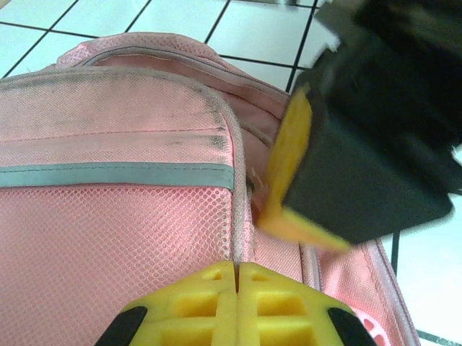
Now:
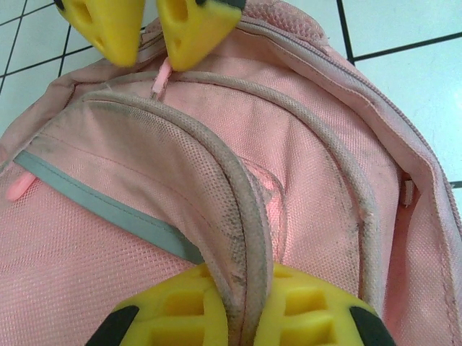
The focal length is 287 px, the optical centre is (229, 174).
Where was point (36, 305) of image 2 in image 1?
out of view
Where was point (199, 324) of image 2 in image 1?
on the gripper
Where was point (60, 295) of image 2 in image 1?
out of view
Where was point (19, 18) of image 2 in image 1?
[45, 31]
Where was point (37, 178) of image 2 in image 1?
out of view
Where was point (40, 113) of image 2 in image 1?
out of view
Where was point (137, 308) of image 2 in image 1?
on the gripper
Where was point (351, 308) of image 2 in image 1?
on the gripper
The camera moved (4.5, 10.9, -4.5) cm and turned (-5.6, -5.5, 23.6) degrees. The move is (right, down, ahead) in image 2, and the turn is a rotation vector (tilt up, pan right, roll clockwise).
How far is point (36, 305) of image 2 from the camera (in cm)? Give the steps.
Same point in image 1: out of view, so can't triangulate
Estimated depth ≈ 12.1 cm
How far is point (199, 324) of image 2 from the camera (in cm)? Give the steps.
Same point in image 1: it moves with the camera, so can't triangulate
Estimated depth ≈ 5.9 cm
